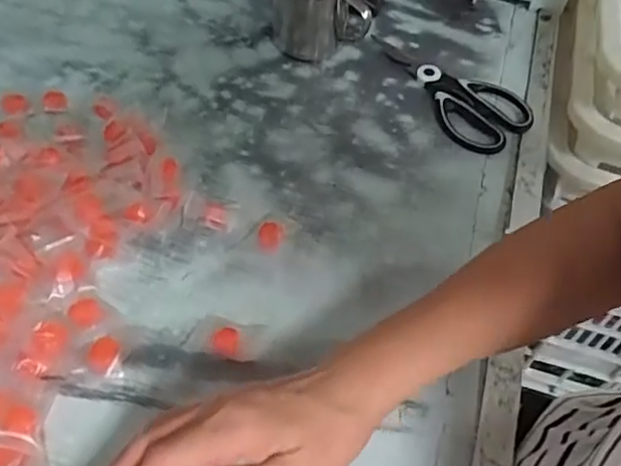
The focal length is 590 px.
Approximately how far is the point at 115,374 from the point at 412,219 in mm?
255

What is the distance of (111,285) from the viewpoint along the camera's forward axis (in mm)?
436

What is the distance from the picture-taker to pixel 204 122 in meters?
0.538

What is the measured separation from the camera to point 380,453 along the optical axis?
1.242ft

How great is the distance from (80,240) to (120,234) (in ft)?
0.096

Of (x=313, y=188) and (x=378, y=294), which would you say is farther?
(x=313, y=188)

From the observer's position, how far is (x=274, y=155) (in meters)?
0.524

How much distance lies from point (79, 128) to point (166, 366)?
244mm

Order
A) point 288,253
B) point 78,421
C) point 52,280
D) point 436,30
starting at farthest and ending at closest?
point 436,30 → point 288,253 → point 52,280 → point 78,421

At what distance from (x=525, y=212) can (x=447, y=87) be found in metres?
0.159

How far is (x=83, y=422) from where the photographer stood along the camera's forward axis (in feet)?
1.247

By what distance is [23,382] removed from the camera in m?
0.379

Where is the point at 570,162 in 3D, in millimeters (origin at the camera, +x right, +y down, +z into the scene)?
(272, -74, 603)

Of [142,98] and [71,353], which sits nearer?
[71,353]

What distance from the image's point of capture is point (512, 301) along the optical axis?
33.9cm

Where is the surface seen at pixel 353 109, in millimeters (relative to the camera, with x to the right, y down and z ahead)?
(42, -120, 565)

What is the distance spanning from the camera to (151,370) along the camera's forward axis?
40.1cm

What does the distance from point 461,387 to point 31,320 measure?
29.1cm

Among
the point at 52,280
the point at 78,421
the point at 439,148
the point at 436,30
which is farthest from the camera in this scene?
the point at 436,30

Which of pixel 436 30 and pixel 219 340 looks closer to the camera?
pixel 219 340

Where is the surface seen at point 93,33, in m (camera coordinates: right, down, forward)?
(-0.223, -0.205, 0.606)

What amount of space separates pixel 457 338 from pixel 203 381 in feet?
0.564

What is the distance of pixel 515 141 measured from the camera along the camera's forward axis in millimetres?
539
